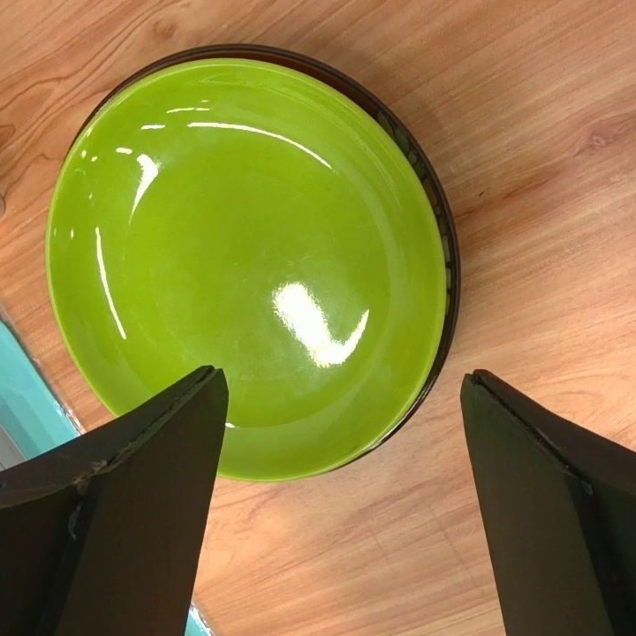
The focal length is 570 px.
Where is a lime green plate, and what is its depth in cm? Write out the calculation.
Position in the image: (245, 246)
Endpoints: (64, 162), (430, 367)
Size in the image = √((430 - 64)² + (367 - 162)²) = 420 px
Real size ≈ 14.5 cm
Depth = focal length × real size / size in the image = 570 × 14.5 / 420 = 19.7 cm
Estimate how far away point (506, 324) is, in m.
0.20
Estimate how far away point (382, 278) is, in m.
0.20
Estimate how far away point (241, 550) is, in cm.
25.9
